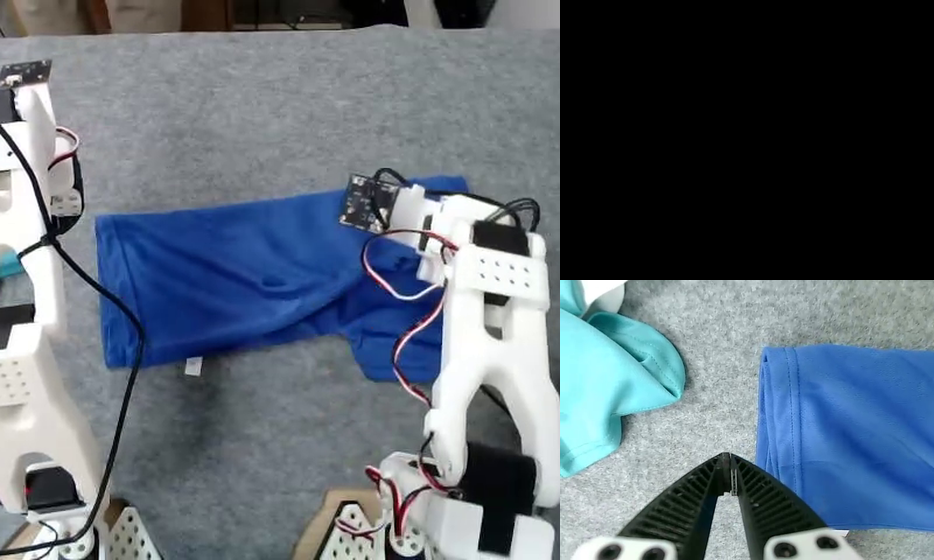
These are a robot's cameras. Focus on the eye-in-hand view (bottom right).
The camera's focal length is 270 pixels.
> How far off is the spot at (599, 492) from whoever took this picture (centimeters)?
about 21.7 cm
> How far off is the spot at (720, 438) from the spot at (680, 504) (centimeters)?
about 10.3 cm
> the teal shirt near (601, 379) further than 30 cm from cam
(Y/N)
N
